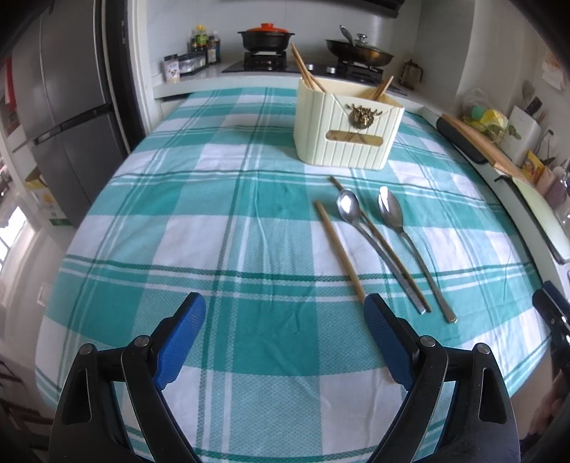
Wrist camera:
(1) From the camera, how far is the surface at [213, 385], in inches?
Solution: 6 inches
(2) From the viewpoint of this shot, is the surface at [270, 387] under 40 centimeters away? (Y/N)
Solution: Y
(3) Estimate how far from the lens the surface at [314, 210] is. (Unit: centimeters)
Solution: 28 centimeters
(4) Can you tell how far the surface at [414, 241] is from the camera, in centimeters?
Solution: 26 centimeters
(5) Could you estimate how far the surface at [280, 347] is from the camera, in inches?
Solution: 7 inches
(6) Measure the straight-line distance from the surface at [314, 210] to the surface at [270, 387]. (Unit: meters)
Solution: 0.21 meters
